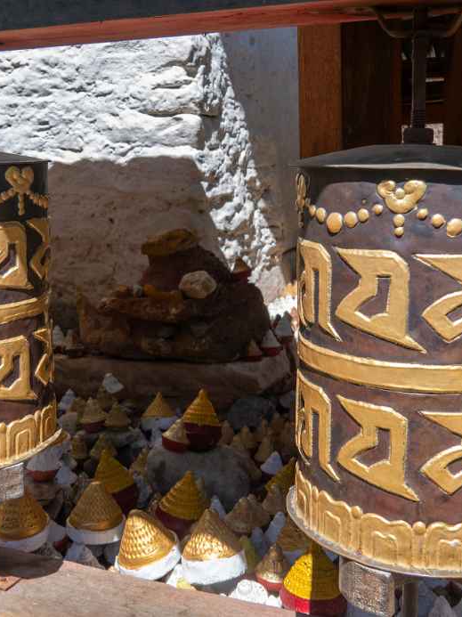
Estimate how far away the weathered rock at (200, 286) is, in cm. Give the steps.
Edges: (178, 284), (217, 284)
Physical size ≈ 19.0 cm
Size in pixels = 217 − 178 = 39 px
Focal length ≈ 800 px
Distance from the camera = focal length × physical size ÷ size in pixels = 800 × 19.0 ÷ 39 = 389.7 cm
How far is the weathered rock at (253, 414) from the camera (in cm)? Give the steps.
Edges: (224, 415), (275, 409)
Physical size ≈ 24.0 cm
Size in pixels = √((275 − 224)² + (415 − 409)²) = 51 px
Distance from the camera = focal length × physical size ÷ size in pixels = 800 × 24.0 ÷ 51 = 376.5 cm
